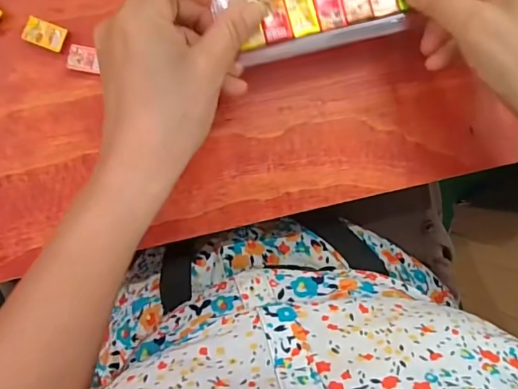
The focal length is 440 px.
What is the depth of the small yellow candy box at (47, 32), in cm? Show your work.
Edge pixels: (23, 27), (64, 43)
Real span ≈ 2.9 cm
Span in the image = √((64 − 23)² + (43 − 27)²) = 44 px
Depth = focal length × real span ÷ span in the image = 440 × 2.9 ÷ 44 = 29.0 cm
